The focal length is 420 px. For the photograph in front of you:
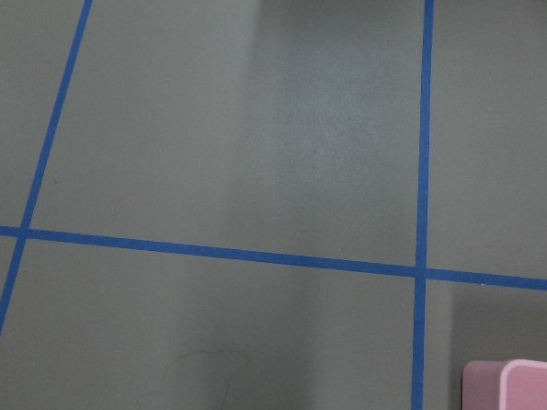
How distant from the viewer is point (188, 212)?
1.421 ft

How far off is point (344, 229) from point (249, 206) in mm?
97

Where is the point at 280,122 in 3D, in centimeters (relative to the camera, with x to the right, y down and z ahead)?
(0.8, -8.7, 45.0)

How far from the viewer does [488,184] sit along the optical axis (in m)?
0.41

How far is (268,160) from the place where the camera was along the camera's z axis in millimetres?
440

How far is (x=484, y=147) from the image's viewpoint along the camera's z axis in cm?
42.5

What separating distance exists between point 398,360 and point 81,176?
0.37 metres

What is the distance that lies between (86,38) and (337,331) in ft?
1.41

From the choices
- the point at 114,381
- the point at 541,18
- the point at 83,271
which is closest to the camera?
the point at 114,381

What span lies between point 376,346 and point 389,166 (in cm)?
17.4

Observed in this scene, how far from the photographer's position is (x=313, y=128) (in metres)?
0.45

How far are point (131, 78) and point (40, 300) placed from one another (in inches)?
9.92

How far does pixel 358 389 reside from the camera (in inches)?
14.87

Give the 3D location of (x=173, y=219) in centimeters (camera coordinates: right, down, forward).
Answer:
(-10.1, 1.4, 43.3)

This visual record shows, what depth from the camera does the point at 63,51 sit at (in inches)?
19.52

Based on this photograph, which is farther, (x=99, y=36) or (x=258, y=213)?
(x=99, y=36)

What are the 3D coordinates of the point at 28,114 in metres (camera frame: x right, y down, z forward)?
(-0.273, -0.101, 0.479)

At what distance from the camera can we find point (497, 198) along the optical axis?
41.0 centimetres

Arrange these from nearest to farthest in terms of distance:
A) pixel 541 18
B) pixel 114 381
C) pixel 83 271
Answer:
pixel 114 381
pixel 83 271
pixel 541 18

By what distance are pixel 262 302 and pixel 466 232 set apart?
0.21m

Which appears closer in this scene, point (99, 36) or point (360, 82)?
point (360, 82)

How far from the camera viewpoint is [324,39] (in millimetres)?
471
